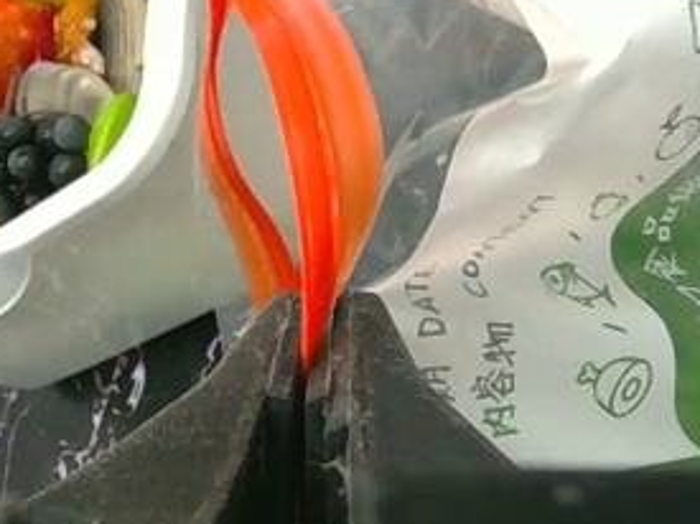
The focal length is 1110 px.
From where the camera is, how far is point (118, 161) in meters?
0.418

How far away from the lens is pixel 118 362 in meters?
0.625

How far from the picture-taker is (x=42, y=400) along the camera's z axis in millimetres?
665

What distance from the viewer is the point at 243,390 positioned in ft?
0.357

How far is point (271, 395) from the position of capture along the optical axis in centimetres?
11.0
